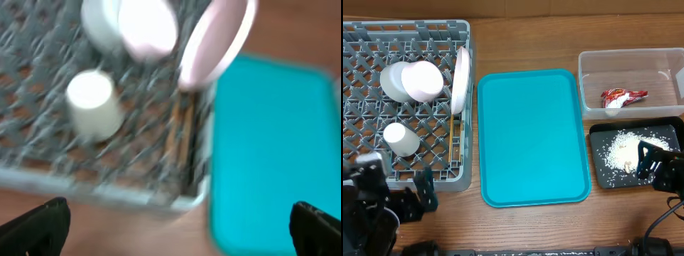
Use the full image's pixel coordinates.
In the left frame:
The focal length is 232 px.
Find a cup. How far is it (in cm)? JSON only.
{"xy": [92, 110], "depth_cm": 30.1}
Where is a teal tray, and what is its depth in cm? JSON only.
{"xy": [272, 156], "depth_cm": 45.4}
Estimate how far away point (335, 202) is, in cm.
44.4
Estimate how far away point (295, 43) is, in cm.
60.6
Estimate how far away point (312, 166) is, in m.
0.465
